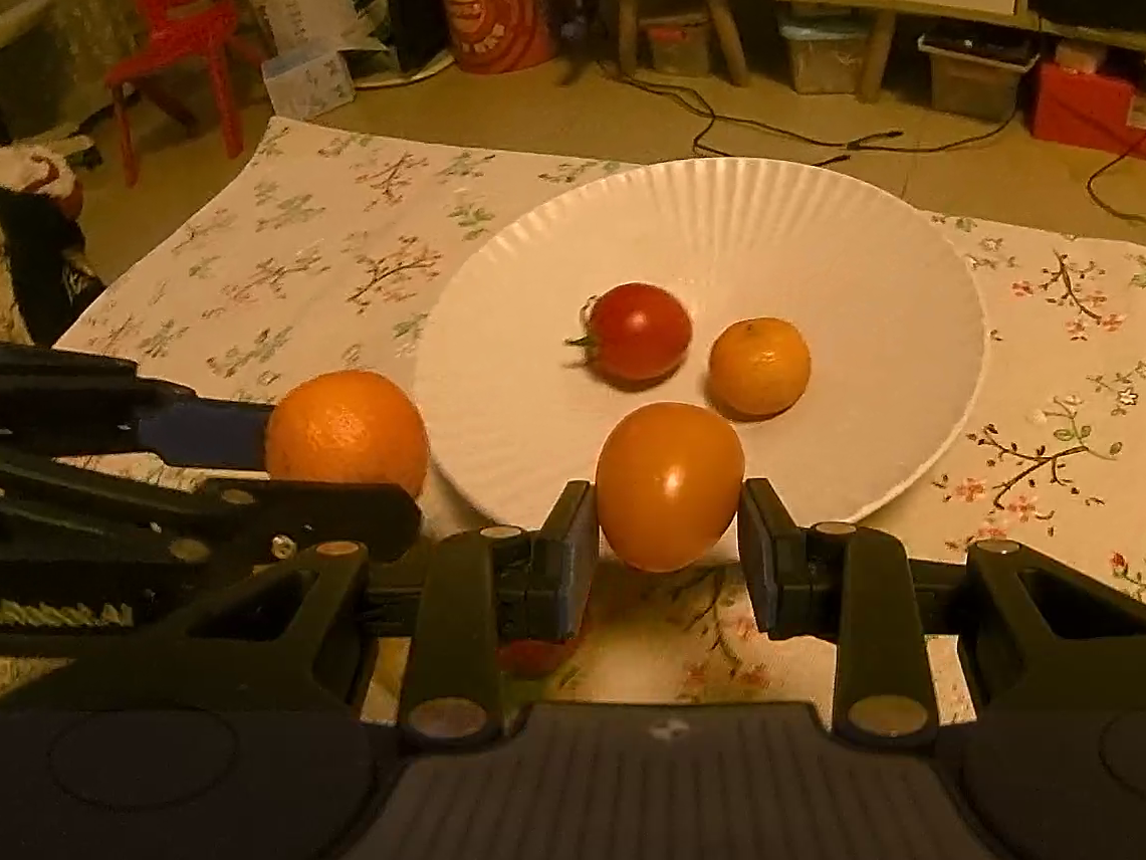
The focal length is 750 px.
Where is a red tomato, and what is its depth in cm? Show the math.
Pixel: (635, 329)
Opposite edges: (596, 371), (672, 295)
Span in the image = sqrt((672 - 596)**2 + (371 - 295)**2) = 107 px
Physical span ~ 4.2 cm
Distance from the camera = focal length * physical span / span in the image = 750 * 4.2 / 107 = 29.4 cm
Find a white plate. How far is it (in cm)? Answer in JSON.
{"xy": [825, 252], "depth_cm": 31.6}
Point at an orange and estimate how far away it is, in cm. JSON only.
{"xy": [339, 424], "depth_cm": 16.4}
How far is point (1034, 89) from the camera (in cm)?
104.0
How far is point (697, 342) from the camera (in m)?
0.314
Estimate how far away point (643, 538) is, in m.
0.137
